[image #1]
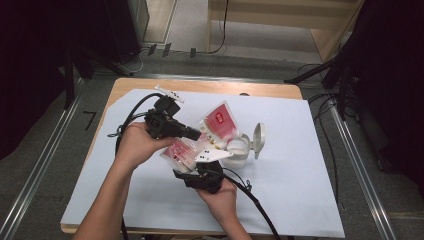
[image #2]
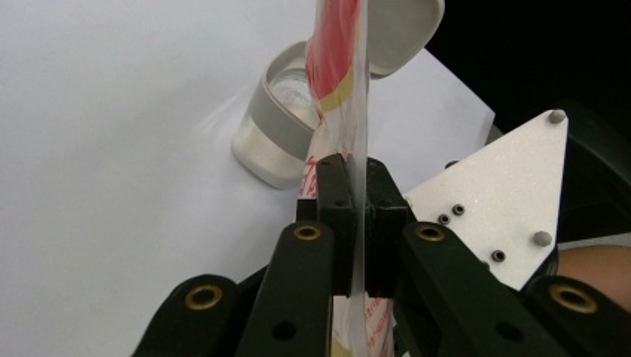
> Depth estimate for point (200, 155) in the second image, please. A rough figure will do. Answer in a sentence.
It's roughly 28 centimeters from the lens.
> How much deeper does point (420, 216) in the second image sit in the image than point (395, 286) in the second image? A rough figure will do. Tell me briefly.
4 centimeters more distance.
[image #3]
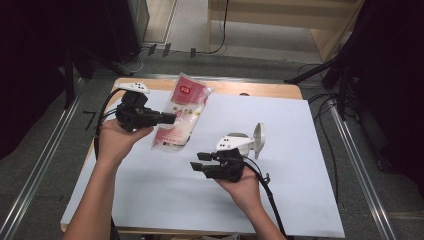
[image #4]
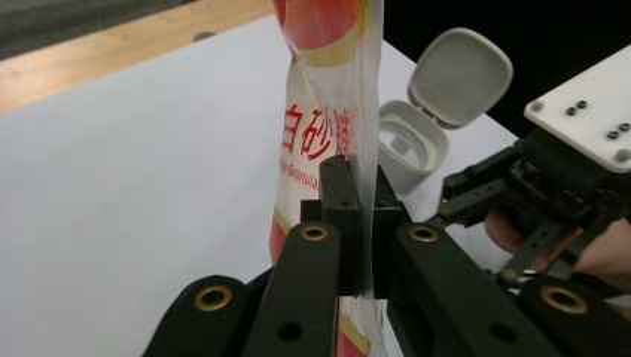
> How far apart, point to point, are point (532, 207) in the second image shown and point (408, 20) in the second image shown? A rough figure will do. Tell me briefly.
Roughly 15 centimeters in a straight line.
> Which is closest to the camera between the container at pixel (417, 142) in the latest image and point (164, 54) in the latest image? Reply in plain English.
Looks like the container at pixel (417, 142) in the latest image.
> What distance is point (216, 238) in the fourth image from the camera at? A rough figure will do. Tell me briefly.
28 centimeters.
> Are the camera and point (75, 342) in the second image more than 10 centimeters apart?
Yes
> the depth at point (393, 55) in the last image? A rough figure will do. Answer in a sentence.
It's roughly 55 centimeters from the lens.
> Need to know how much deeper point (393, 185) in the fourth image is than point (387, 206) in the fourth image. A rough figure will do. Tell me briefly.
Something like 20 centimeters.
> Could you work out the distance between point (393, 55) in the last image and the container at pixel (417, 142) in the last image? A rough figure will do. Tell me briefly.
Close to 29 centimeters.
